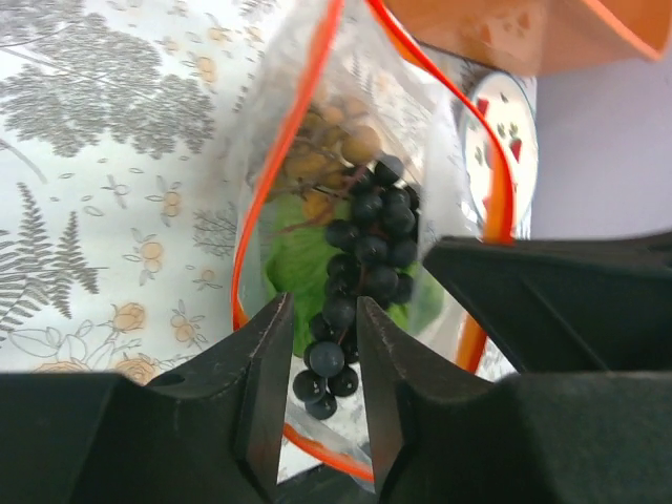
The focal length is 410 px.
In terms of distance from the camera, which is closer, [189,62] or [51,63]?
[51,63]

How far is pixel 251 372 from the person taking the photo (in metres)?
0.081

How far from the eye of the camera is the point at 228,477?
6.6 cm

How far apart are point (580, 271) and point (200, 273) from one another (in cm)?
22.9

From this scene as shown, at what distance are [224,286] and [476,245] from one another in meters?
0.195

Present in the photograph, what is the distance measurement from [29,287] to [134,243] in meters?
0.060

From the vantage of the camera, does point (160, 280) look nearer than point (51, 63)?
No

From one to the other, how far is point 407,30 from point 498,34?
86mm

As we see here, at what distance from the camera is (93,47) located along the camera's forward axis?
236mm

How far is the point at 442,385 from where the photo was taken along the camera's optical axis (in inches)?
2.79

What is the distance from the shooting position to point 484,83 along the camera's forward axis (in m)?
0.501

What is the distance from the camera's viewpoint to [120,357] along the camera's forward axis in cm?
25.5

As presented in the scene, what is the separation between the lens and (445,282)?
0.540 feet

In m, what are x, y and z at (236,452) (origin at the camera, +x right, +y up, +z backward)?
(-0.015, -0.032, -0.066)

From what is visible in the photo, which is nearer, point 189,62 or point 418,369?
point 418,369

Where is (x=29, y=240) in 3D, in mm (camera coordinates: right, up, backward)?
(-162, 8, -221)

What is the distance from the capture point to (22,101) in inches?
8.49
